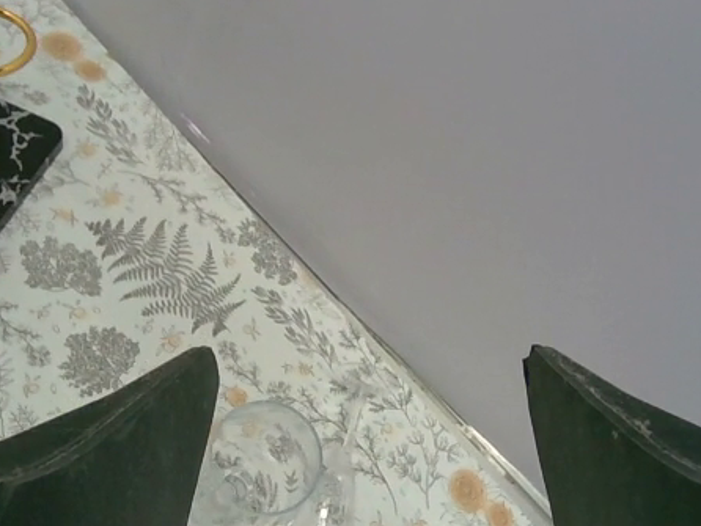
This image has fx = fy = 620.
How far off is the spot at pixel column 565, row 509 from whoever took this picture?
That's 11.6 centimeters.
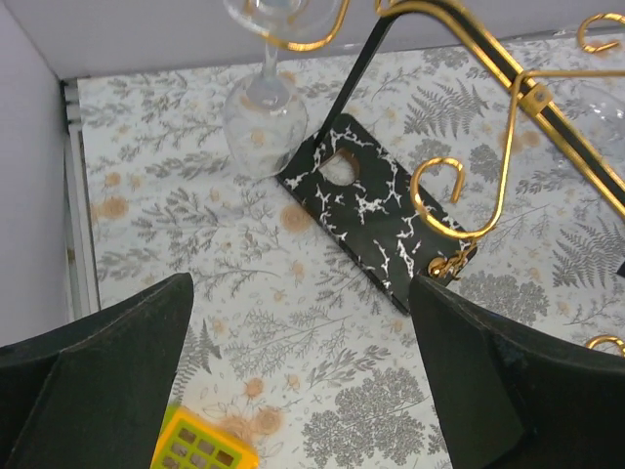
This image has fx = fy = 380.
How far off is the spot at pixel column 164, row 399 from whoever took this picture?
That's 12.0 centimeters.
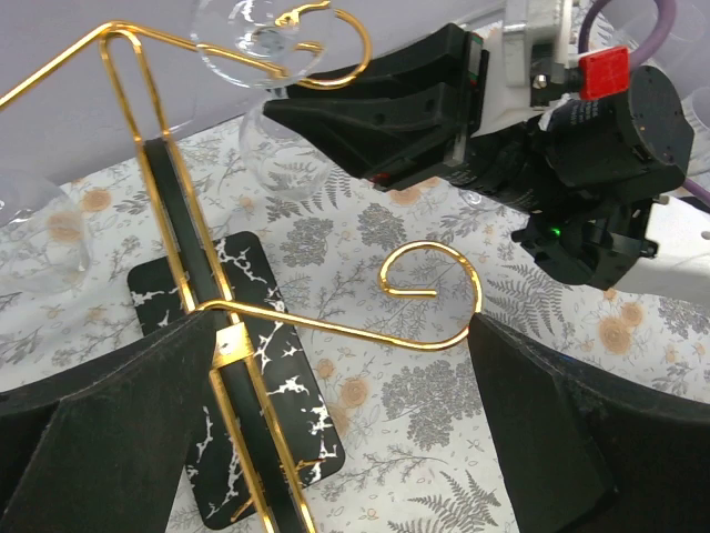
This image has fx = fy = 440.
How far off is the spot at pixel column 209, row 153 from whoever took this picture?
That's 51.7 centimeters.
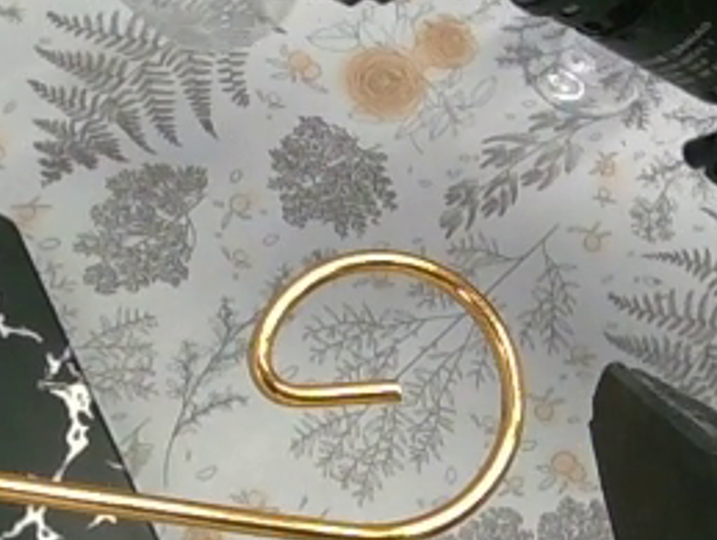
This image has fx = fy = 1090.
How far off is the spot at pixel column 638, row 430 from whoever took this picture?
That's 13.6 centimeters.
